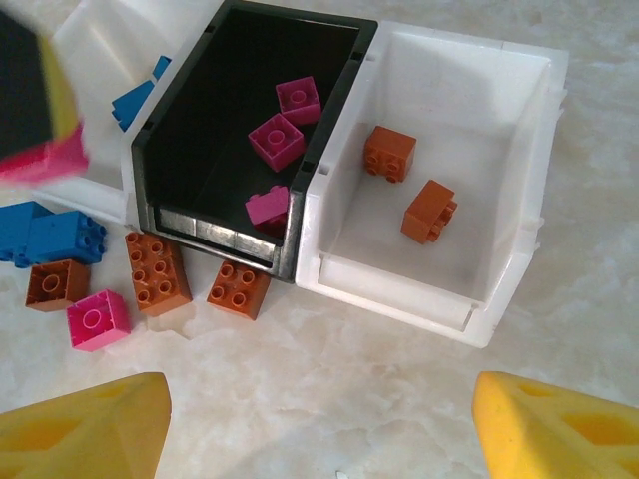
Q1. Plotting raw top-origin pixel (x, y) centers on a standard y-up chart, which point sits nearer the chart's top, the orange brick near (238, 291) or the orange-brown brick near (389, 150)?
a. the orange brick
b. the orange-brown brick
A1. a.

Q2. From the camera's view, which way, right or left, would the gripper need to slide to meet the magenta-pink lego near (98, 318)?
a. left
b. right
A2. a.

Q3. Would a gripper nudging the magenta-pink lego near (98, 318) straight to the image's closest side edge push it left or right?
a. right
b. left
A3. b.

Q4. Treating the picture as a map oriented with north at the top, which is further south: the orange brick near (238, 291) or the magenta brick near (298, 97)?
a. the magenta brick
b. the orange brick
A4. b.

